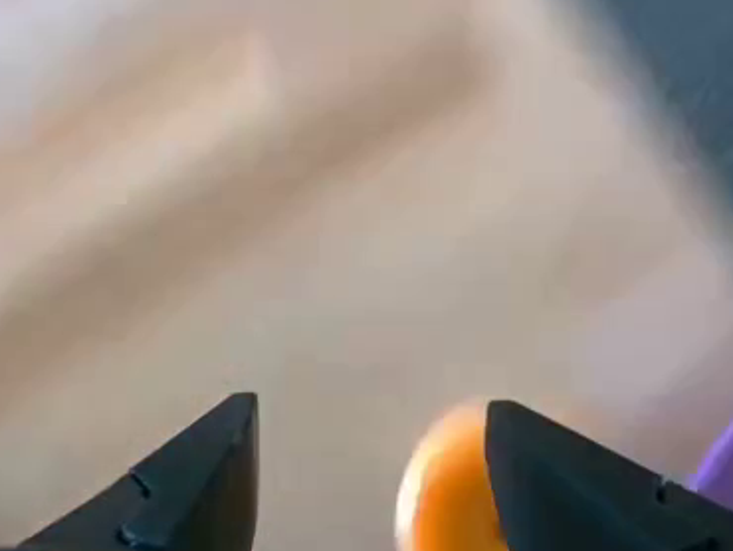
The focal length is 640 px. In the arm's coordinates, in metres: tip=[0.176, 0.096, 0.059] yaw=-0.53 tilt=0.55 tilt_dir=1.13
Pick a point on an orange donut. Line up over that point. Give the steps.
Orange donut: at (434, 516)
Spot straight below the gripper: (373, 431)
Offset right in the image ≈ 0.017 m
Offset up in the image ≈ -0.023 m
Image right, in the arm's axes = (cos(yaw), sin(yaw)) = (cos(-0.53), sin(-0.53)) = (0.863, -0.506)
Image up, in the arm's axes = (-sin(yaw), cos(yaw)) = (0.506, 0.863)
Move = offset right × image right + offset up × image up = 0.017 × (0.863, -0.506) + (-0.023) × (0.506, 0.863) = (0.003, -0.028) m
Goal = tip + move = (0.176, 0.096) + (0.003, -0.028) = (0.179, 0.068) m
Length of the move = √(0.003² + (-0.028)²) = 0.028 m
Already lined up (within 0.02 m)? 0.028 ≥ 0.02, so no
